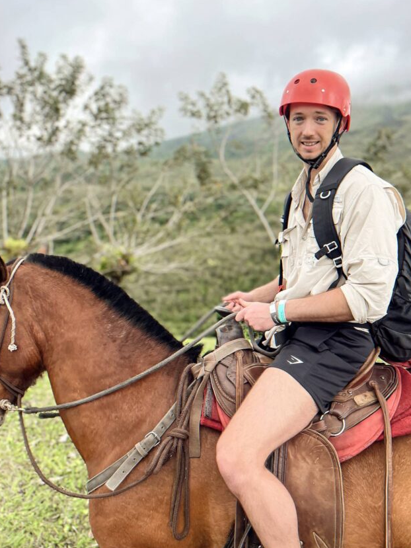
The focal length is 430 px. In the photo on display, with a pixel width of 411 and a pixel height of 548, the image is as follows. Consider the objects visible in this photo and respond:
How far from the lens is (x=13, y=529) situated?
420 centimetres

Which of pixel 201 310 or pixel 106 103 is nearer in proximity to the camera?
pixel 106 103

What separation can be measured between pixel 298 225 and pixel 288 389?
3.04 ft

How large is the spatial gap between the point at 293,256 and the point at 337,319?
1.79 feet

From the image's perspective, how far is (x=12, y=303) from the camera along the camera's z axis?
246 cm

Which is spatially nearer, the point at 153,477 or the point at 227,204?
the point at 153,477

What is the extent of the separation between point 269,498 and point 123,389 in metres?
0.99

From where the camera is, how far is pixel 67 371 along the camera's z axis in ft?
8.30

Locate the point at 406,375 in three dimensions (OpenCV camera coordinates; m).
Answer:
(1.10, 0.55, 2.34)

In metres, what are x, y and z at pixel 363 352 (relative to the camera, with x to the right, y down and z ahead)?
(0.80, 0.40, 2.17)

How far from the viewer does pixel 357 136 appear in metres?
50.9

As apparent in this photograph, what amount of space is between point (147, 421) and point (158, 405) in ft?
0.34

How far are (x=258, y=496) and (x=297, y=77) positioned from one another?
2166 mm

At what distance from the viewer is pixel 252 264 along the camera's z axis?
29.9 meters

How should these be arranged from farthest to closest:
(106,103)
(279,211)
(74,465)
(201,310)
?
1. (279,211)
2. (201,310)
3. (106,103)
4. (74,465)

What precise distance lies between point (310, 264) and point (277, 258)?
25.5 metres

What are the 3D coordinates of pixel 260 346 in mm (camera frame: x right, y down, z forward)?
(332, 443, 2619)

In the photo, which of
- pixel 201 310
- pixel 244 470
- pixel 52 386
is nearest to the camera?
pixel 244 470

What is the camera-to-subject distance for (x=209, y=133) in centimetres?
2113

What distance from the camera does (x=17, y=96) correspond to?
20320 mm

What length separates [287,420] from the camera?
6.65 feet

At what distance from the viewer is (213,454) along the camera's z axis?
89.6 inches
